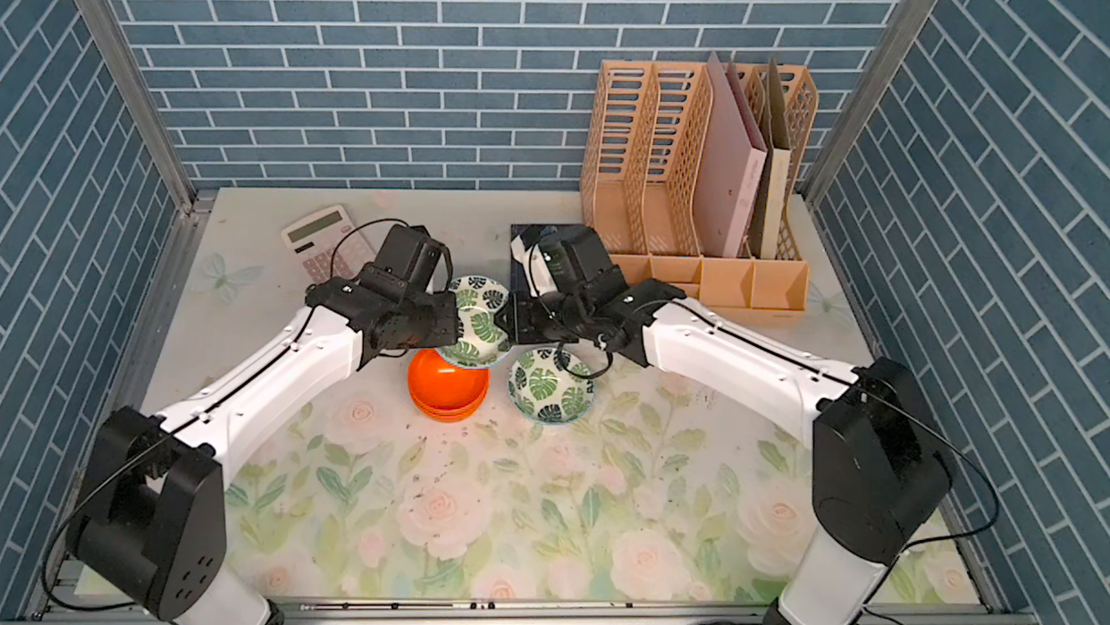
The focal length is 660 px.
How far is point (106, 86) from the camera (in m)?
1.02
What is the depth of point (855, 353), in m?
1.04
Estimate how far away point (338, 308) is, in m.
0.61
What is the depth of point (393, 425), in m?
0.94
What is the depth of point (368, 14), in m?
0.99
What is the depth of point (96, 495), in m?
0.43
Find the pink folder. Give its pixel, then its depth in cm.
(733, 152), 89.9 cm
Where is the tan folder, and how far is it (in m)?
(775, 203), 0.948 m
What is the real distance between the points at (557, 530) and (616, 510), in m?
0.09
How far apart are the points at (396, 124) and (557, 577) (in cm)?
75.0
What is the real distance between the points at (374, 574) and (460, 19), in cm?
78.2
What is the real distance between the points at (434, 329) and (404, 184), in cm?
54.4
